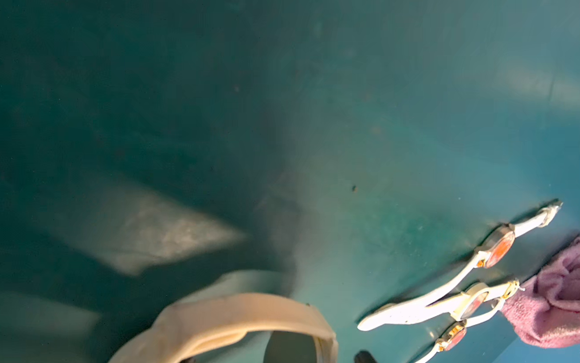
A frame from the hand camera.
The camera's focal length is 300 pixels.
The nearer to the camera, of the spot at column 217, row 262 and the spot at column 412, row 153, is the spot at column 217, row 262.
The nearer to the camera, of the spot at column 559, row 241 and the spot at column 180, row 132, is the spot at column 180, row 132.
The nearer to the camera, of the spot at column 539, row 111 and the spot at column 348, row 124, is the spot at column 348, row 124.
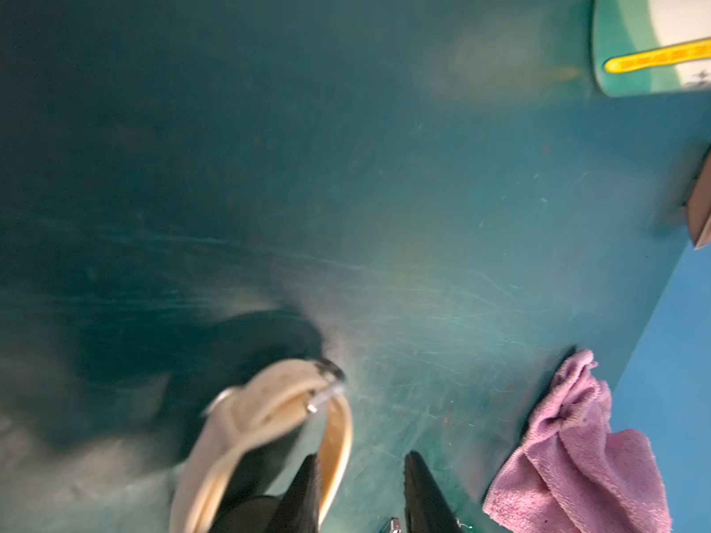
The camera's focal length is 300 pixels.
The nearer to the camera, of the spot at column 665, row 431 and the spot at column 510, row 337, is the spot at column 510, row 337.
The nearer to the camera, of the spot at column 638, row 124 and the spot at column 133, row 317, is the spot at column 133, row 317.
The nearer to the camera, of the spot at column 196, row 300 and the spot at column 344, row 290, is the spot at column 196, row 300.
